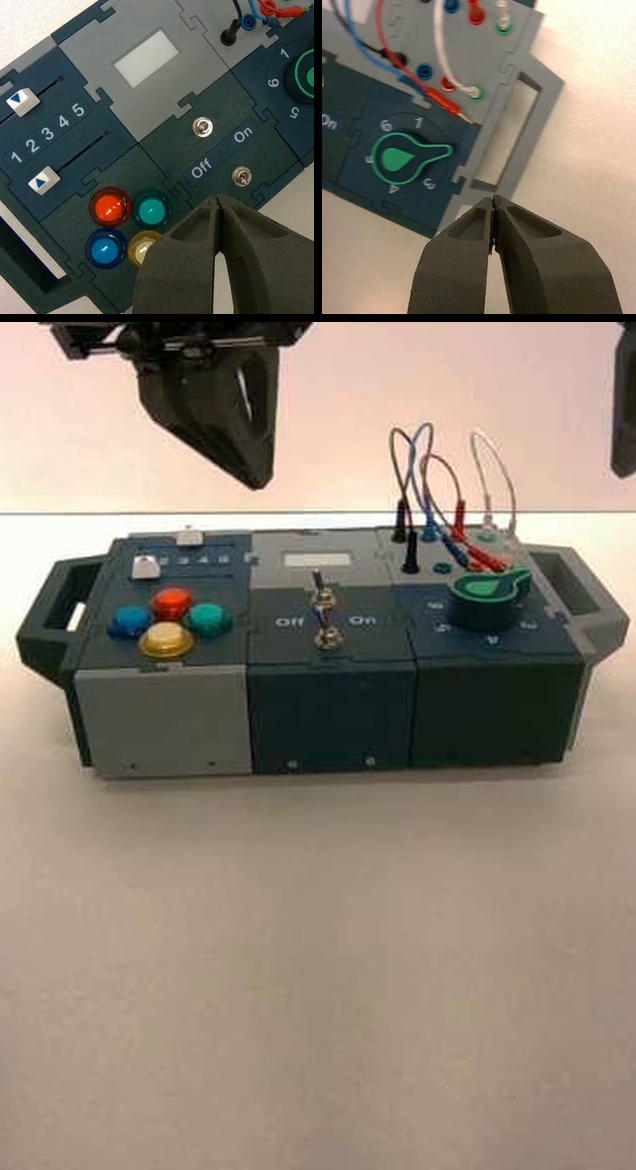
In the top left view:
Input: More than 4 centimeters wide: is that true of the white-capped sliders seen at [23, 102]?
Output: No
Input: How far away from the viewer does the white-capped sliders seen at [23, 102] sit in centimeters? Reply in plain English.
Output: The white-capped sliders seen at [23, 102] is at a depth of 20.4 centimeters.
